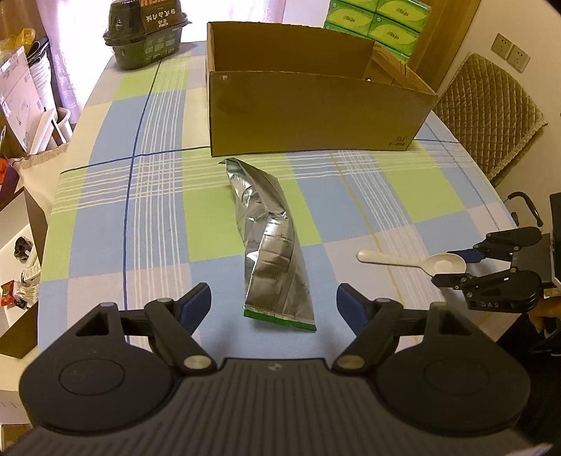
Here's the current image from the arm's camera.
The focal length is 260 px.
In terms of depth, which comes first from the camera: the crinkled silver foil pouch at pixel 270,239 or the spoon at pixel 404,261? crinkled silver foil pouch
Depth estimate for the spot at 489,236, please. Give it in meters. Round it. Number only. 0.25
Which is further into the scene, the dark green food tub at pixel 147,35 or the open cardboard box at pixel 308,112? dark green food tub
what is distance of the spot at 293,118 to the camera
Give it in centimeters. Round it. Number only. 31
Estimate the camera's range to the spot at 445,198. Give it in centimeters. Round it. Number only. 37
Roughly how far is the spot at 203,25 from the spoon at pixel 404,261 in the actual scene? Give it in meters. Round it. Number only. 1.55
